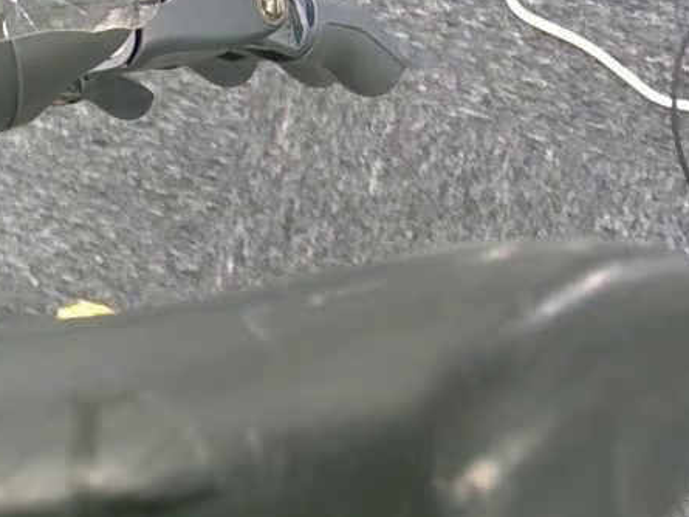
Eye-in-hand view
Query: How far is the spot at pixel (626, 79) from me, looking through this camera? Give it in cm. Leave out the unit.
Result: 41.2
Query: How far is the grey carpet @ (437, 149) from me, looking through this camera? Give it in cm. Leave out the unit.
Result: 39.0
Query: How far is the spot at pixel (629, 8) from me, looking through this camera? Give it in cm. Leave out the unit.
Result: 41.4
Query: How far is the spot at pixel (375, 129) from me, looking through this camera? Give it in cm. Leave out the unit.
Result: 38.4
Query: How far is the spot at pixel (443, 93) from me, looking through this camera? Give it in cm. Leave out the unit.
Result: 39.2
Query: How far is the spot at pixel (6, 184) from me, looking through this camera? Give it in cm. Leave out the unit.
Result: 34.4
